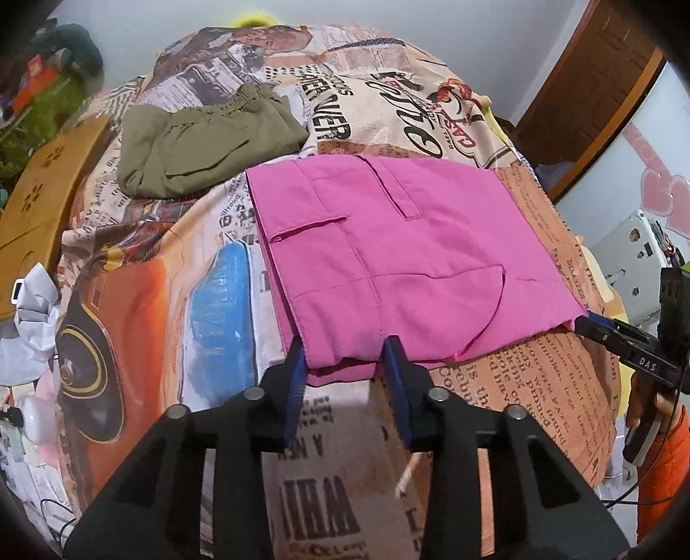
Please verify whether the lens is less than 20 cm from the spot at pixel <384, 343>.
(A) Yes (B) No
(A)
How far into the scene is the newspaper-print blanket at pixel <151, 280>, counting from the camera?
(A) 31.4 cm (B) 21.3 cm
(B)
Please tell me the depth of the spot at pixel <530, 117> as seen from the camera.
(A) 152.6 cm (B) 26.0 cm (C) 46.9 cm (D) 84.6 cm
(A)
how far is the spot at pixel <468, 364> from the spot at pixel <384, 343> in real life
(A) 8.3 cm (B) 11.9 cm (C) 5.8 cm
(C)
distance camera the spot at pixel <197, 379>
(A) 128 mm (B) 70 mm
(A)
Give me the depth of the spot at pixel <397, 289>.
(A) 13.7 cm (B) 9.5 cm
(A)
